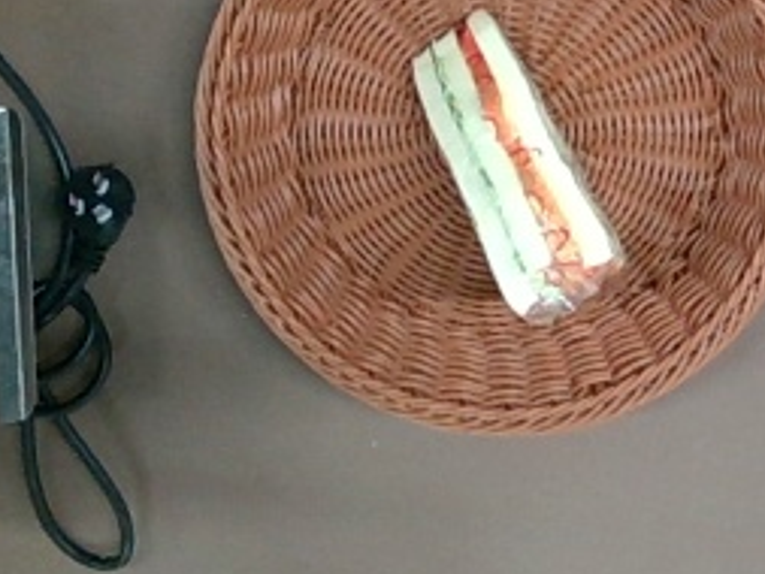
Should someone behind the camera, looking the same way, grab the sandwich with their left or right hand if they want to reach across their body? Left.
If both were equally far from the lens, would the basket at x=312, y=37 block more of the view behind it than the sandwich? Yes.
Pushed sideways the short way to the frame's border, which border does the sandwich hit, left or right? Right.
